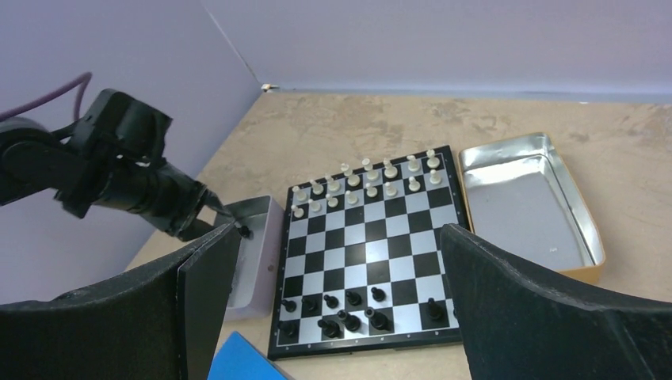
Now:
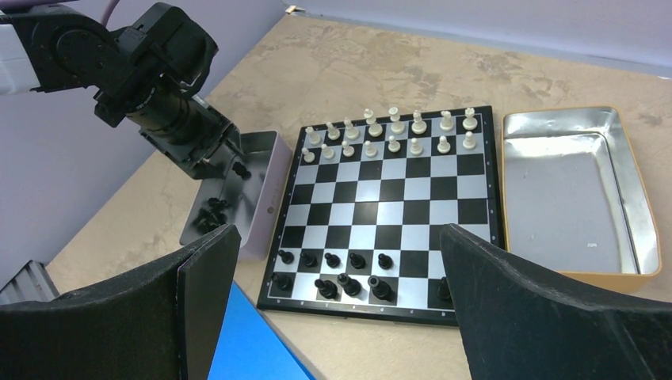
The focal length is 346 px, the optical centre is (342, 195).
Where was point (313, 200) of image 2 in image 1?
[307, 251]
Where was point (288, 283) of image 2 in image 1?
[293, 329]
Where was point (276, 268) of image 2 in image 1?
[282, 317]
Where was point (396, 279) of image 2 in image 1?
[391, 309]
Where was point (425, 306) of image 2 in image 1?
[420, 329]
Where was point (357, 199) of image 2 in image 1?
[346, 243]
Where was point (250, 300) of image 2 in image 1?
[260, 352]
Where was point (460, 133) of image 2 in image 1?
[427, 172]
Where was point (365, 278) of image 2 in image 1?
[363, 312]
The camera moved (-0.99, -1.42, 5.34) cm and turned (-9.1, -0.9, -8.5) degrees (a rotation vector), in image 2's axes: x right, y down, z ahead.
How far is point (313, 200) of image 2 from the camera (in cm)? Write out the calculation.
Match in image 1: (307, 251)
Lens distortion: small
With the camera's turn undone = (307, 251) rotated by (9.1, 0.9, 8.5) degrees = (309, 190)
Shift in y = 190 - 200 = -10 px
Pixels from centre = 190 - 195 = -5 px
Depth = (focal length * move down - pixels from centre * move ahead) / shift = (346 * (-1.42) - (-5) * 5.34) / (-10) = (-491.32 - (-26.7)) / (-10) = -464.62 / (-10) = 46.5 cm
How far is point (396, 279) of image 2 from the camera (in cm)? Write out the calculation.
Match in image 1: (391, 309)
Lens distortion: small
With the camera's turn undone = (391, 309) rotated by (9.1, 0.9, 8.5) degrees = (382, 257)
Shift in y = 257 - 279 = -22 px
Pixels from centre = 257 - 195 = 62 px
Depth = (focal length * move down - pixels from centre * move ahead) / shift = (346 * (-1.42) - 62 * 5.34) / (-22) = (-491.32 - 331.08) / (-22) = -822.4 / (-22) = 37.4 cm
